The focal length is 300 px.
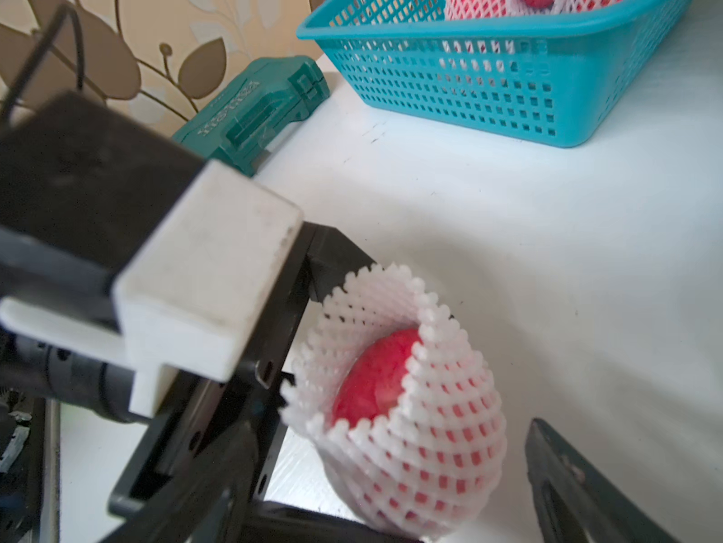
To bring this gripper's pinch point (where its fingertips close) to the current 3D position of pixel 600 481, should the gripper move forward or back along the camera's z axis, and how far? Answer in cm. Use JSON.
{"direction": "back", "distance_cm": 2.8}

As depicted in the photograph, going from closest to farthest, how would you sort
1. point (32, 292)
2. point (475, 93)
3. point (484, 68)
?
point (32, 292), point (484, 68), point (475, 93)

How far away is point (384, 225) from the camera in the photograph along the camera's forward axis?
0.877ft

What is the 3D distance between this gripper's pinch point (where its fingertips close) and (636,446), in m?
0.122

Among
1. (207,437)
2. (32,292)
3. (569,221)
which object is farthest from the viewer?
(569,221)

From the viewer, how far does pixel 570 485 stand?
0.072 meters

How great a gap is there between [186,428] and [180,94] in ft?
2.058

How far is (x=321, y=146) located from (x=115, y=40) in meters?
0.379

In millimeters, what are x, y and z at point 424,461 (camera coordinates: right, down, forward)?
(19, 51, 87)

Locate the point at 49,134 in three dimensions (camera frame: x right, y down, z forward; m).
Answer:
(-0.066, -0.027, 0.069)

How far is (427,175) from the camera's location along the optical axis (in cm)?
27.5

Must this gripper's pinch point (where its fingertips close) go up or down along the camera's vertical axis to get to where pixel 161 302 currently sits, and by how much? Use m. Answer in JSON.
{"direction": "up", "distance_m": 0.043}

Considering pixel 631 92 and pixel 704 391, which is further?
pixel 631 92

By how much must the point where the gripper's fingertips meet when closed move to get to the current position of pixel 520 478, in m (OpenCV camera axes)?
(0.069, 0.043, 0.046)

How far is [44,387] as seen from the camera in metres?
0.130

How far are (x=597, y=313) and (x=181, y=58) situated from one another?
2.232 ft

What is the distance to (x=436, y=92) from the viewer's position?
26.9cm

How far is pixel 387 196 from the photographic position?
0.934ft

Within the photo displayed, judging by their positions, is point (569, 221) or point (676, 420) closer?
point (676, 420)

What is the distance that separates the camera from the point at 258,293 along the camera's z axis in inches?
2.94

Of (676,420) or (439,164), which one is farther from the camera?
(439,164)

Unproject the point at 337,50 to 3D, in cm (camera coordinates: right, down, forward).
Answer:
(-2.4, -22.1, 32.5)

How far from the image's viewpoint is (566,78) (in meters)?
0.182

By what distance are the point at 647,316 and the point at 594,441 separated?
0.067 m

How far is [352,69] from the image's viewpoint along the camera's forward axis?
334 mm

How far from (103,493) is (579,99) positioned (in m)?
0.456

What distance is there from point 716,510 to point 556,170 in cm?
19.1
